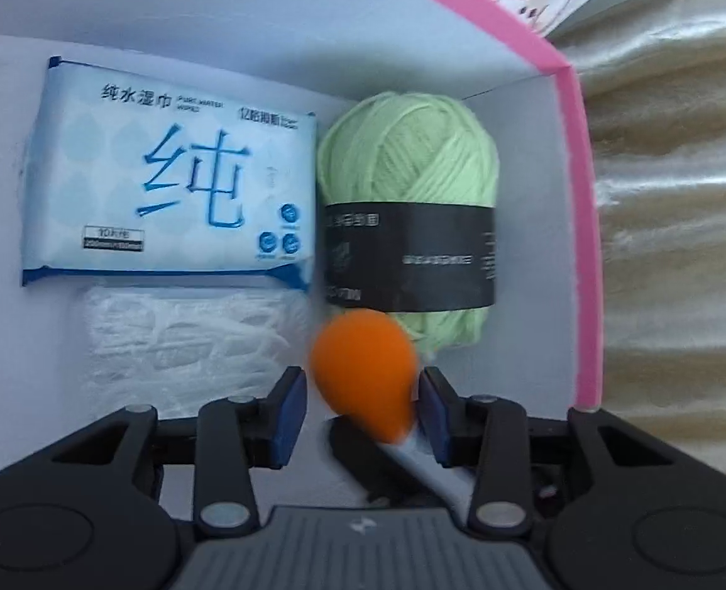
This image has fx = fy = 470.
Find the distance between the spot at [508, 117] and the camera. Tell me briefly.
Roughly 21.0 centimeters.
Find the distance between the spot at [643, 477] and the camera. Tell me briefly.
Roughly 6.4 centimeters.
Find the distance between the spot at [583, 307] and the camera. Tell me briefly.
Roughly 19.2 centimeters.
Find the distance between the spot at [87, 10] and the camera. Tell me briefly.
Roughly 12.0 centimeters.
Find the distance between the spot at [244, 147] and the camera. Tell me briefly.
Roughly 17.2 centimeters.
